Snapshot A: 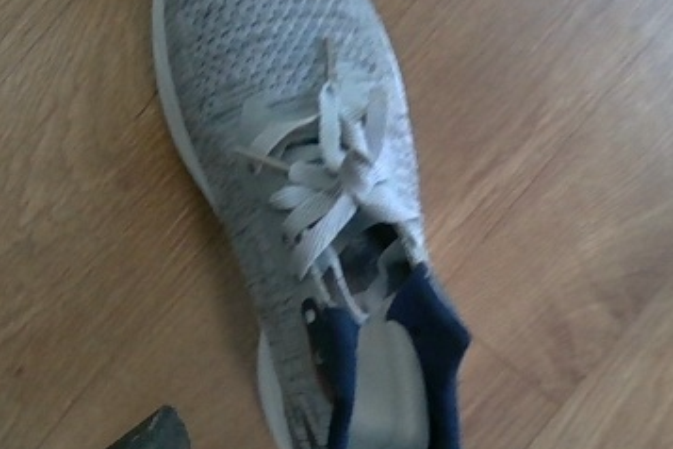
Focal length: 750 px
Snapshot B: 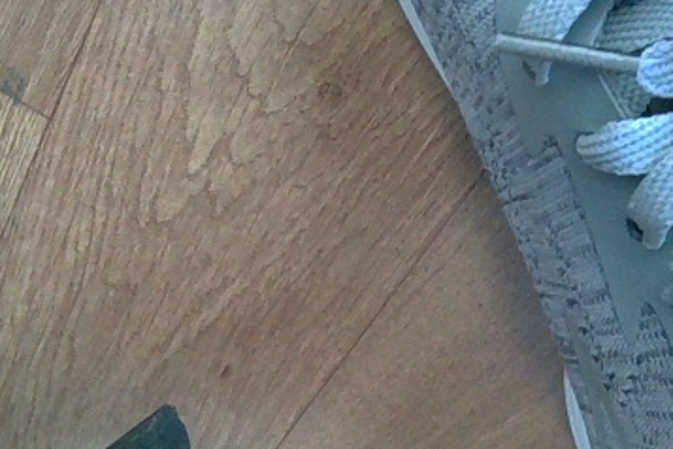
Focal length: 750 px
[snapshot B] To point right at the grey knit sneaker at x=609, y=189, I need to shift 0.7 inches right and 1.1 inches up.
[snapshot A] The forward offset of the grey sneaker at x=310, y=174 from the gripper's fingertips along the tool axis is 6.3 inches.
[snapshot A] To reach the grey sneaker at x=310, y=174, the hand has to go left.
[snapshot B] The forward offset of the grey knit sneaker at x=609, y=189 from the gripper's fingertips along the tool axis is 0.7 inches.
